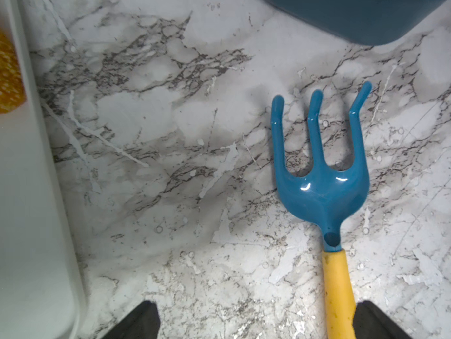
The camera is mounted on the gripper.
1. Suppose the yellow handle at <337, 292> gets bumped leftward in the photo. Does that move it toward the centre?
yes
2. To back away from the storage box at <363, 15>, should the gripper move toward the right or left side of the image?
left
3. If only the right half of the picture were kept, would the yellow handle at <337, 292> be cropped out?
no
